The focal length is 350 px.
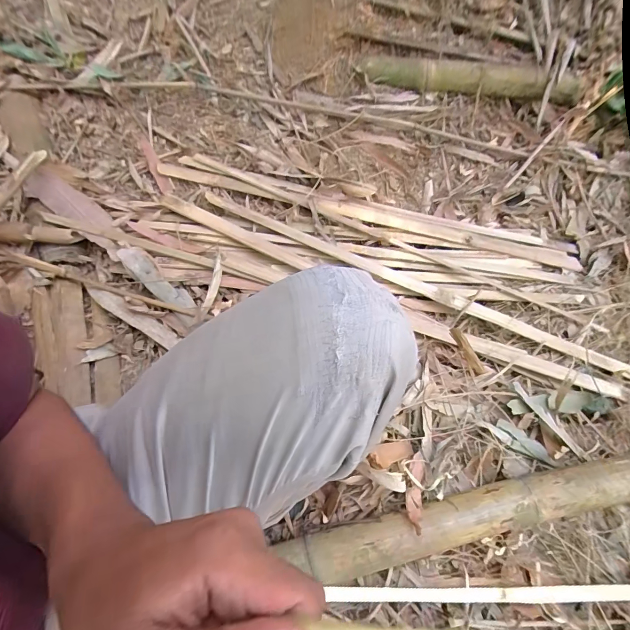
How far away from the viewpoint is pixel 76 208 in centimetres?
62.8

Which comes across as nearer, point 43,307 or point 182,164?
point 43,307

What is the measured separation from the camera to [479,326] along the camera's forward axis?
0.71 meters

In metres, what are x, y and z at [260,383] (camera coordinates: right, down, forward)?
(-0.035, 0.044, 0.229)

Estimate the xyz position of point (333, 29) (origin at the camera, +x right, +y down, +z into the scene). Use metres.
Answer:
(0.040, -0.636, 0.785)

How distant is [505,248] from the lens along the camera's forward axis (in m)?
0.77

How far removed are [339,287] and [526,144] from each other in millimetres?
886

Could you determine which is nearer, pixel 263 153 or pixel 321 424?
pixel 321 424

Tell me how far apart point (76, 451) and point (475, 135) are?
0.97 meters

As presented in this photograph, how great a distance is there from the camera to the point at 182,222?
26.31 inches

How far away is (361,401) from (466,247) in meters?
0.64

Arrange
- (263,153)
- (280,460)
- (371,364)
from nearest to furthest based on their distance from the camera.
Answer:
(371,364)
(280,460)
(263,153)

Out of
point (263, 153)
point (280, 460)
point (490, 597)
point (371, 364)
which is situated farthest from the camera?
point (263, 153)

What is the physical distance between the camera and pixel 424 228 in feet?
2.47

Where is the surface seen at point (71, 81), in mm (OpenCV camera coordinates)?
(-510, -490, 737)

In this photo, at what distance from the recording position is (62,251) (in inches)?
24.13

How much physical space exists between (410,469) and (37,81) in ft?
3.33

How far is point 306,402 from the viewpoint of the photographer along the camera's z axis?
0.22 m

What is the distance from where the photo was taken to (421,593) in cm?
47.9

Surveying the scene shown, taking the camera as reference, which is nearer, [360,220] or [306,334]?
[306,334]

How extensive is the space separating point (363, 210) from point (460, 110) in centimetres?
38.2

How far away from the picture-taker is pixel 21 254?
1.929 ft

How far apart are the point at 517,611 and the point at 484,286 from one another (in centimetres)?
53.1
